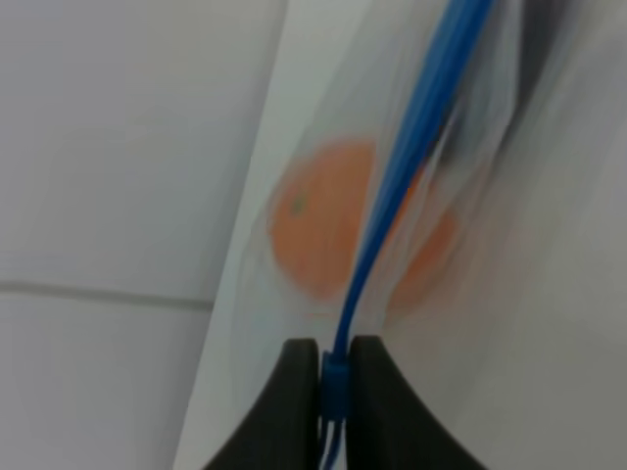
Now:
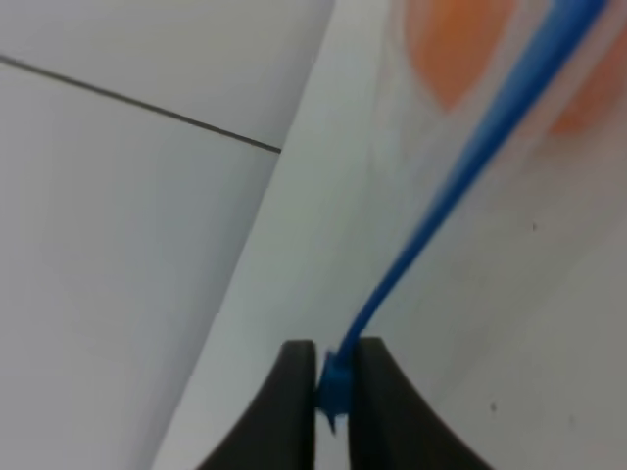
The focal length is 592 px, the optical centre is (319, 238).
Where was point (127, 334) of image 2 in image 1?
out of view
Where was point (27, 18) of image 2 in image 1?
out of view
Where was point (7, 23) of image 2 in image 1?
out of view
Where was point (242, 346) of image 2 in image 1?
out of view
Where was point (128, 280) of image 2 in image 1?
[77, 455]
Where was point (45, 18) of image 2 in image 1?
out of view
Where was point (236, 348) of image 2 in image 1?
out of view
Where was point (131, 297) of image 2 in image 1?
out of view
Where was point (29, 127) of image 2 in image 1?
out of view
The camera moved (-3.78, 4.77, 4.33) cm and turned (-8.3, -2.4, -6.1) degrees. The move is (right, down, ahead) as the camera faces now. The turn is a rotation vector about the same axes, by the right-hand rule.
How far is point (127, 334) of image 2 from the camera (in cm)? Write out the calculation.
In image 1: out of view, so can't triangulate
Depth ~ 46.6 cm
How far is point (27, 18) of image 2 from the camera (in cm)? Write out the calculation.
In image 1: out of view, so can't triangulate
Depth ~ 36.5 cm
